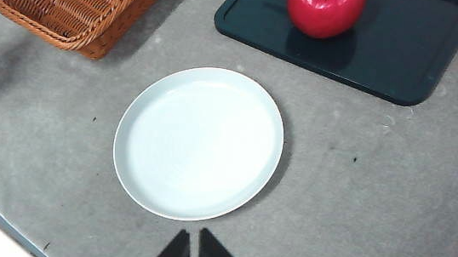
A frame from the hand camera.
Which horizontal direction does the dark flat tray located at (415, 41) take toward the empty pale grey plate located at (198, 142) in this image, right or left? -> left
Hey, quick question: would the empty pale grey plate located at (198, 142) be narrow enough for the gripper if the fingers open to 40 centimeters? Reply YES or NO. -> YES
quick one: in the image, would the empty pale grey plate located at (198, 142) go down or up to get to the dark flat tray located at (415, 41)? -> up
